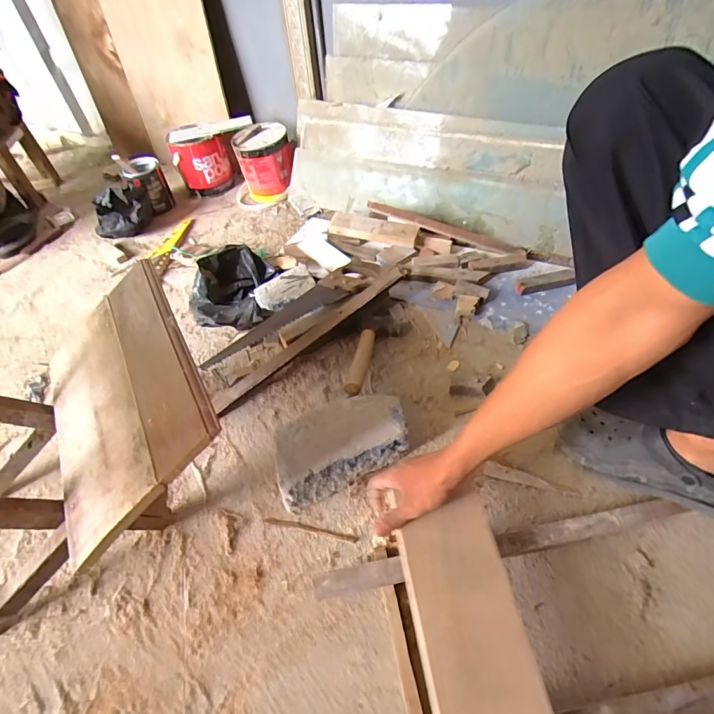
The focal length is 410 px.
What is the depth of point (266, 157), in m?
1.111
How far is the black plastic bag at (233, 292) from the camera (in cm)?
88.8
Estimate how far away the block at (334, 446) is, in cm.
63.9
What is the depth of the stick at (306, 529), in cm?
59.7
